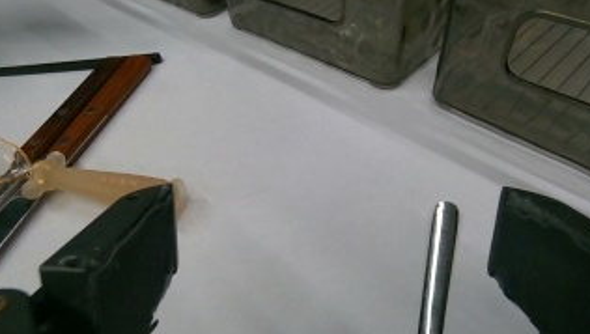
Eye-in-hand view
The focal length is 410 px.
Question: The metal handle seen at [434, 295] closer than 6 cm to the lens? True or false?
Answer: false

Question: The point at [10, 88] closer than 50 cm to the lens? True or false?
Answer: true

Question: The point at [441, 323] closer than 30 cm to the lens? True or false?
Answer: true

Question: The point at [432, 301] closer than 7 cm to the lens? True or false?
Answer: false

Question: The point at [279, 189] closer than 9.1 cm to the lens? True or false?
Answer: false

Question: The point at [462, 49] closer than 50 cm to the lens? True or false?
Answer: true

